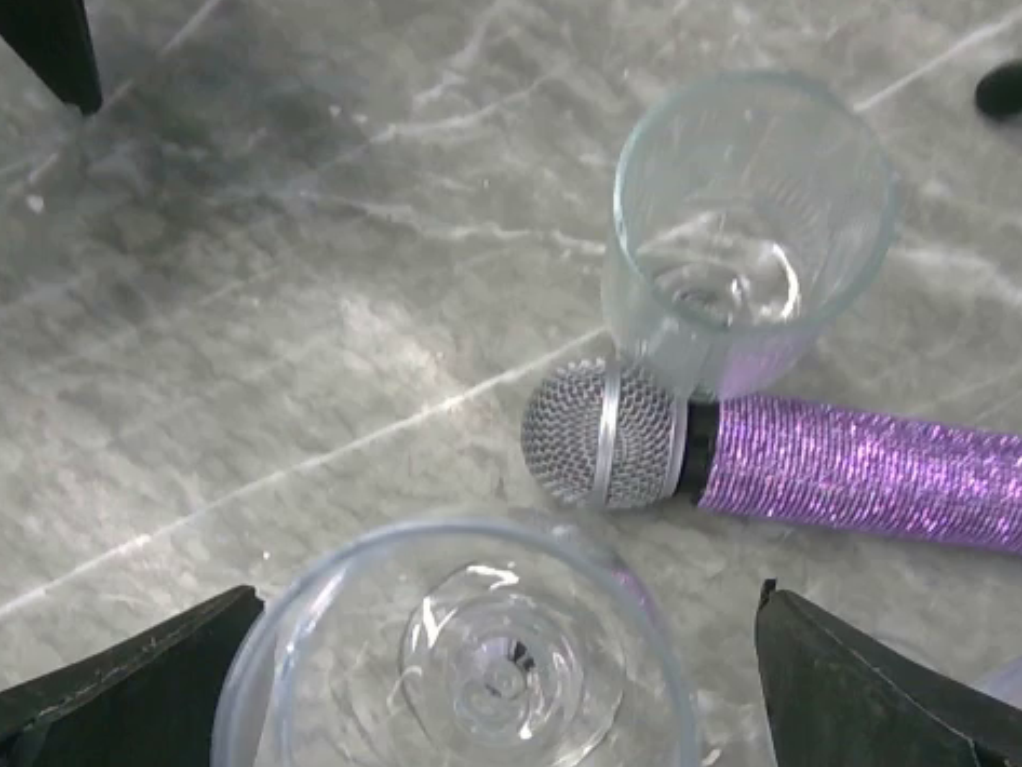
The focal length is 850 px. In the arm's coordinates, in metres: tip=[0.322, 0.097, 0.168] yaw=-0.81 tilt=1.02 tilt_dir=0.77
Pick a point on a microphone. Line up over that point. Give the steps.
Microphone: at (608, 441)
Spot straight below the gripper: (541, 618)
Offset right in the picture ≈ 0.023 m
Offset up in the picture ≈ 0.053 m
Picture right, in the arm's axes = (cos(yaw), sin(yaw)) = (cos(-0.81), sin(-0.81)) = (0.689, -0.724)
Picture up, in the arm's axes = (-sin(yaw), cos(yaw)) = (0.724, 0.689)
Move = offset right × picture right + offset up × picture up = 0.023 × (0.689, -0.724) + 0.053 × (0.724, 0.689) = (0.054, 0.020) m
Target = tip + move = (0.322, 0.097) + (0.054, 0.020) = (0.376, 0.117) m
Length of the move = √(0.054² + 0.020²) = 0.058 m
Lined up already (within 0.02 m)? 0.058 ≥ 0.02, so no
